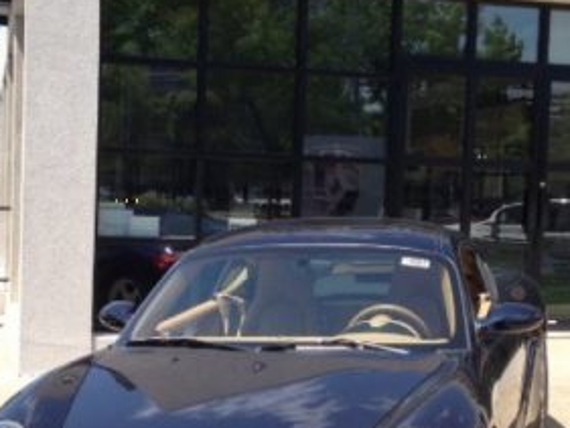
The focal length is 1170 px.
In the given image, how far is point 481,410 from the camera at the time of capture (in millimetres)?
4015

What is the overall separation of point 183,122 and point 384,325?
591 cm

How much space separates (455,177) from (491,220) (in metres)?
0.56

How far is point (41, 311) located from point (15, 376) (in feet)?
1.77

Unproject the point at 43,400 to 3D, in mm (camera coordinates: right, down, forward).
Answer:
(-837, 649, 4098)

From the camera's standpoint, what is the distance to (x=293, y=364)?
4.27 metres

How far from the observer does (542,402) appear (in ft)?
21.5

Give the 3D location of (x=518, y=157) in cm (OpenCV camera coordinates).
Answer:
(223, -54, 1114)

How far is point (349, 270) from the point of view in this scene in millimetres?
4932

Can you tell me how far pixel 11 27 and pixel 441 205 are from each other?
8.87 meters

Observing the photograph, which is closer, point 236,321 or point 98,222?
point 236,321

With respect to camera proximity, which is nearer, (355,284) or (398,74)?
(355,284)

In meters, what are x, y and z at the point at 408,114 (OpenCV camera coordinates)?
(1.14, -0.92, 10.82)

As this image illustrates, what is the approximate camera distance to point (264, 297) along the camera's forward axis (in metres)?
4.90

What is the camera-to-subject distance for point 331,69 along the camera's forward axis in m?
10.7

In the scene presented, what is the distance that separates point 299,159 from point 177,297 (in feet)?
18.6

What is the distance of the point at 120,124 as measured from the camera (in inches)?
400

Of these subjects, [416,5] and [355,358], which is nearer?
[355,358]

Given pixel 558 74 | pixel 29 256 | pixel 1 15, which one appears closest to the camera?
pixel 29 256

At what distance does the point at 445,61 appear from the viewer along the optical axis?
10.9 meters

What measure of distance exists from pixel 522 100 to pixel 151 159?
11.7 feet

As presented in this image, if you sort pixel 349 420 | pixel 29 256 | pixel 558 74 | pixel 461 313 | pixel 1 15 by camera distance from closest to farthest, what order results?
pixel 349 420, pixel 461 313, pixel 29 256, pixel 558 74, pixel 1 15

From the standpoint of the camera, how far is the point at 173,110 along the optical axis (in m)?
10.3
